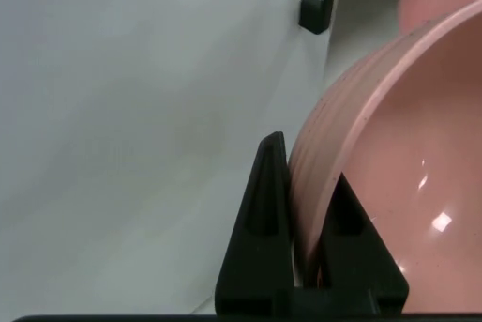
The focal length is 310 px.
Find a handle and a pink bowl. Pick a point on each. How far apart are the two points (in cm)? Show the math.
Handle: at (316, 8), depth ≈ 21.5 cm
Pink bowl: at (452, 154), depth ≈ 15.7 cm
Offset in the image plane ≈ 12.1 cm
Depth offset = 21.5 - 15.7 = 5.8 cm
Total distance = √(offset in the image plane² + depth offset²) = √(12.1² + 5.8²) = 13.4 cm
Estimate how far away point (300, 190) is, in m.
0.090
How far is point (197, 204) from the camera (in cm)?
30.4
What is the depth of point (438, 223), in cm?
16.5
